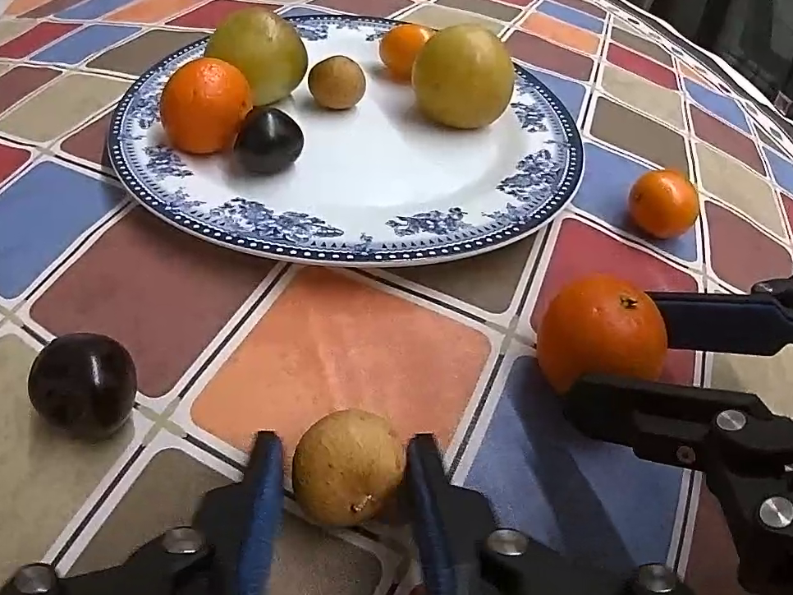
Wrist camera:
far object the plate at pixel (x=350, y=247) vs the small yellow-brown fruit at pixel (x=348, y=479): The plate.
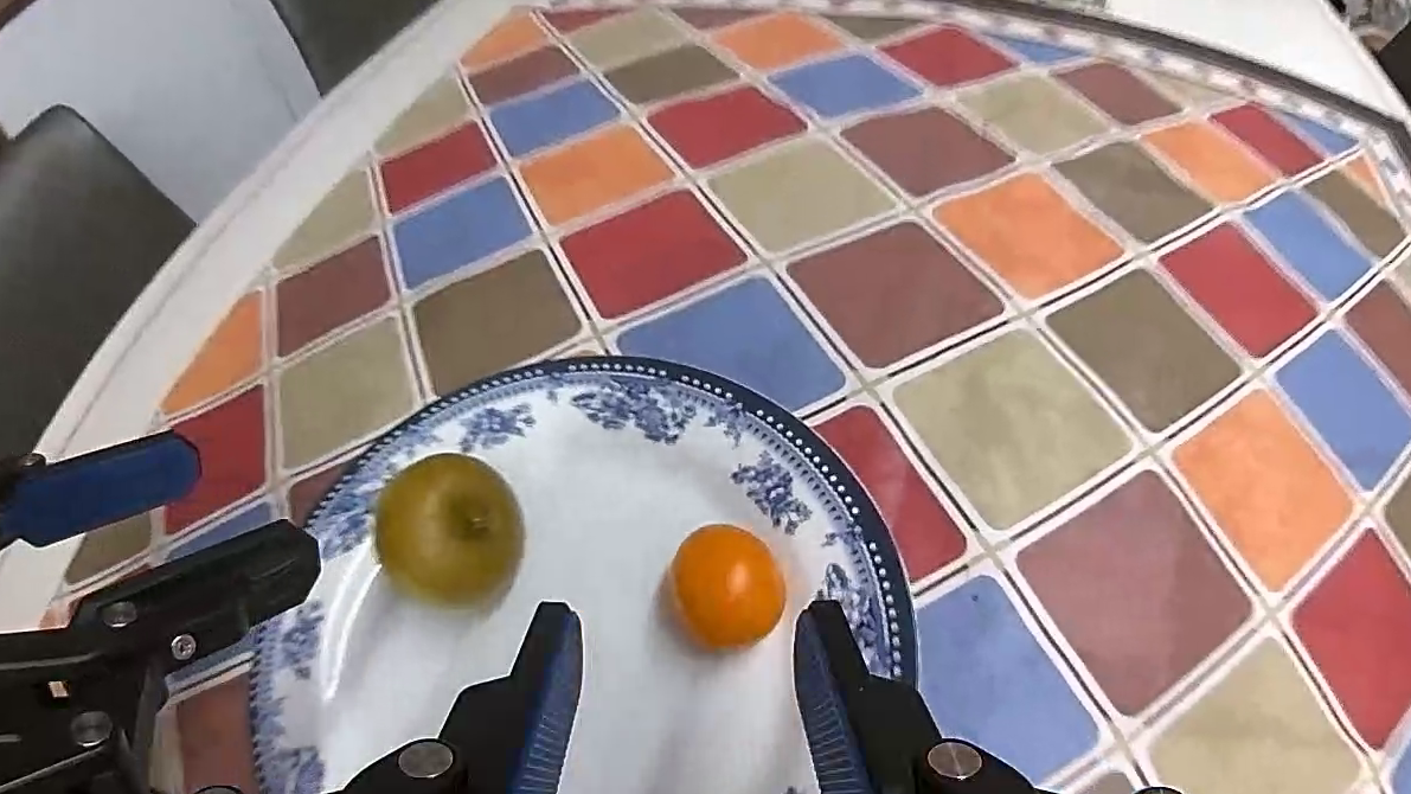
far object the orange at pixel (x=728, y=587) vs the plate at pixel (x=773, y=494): The plate.
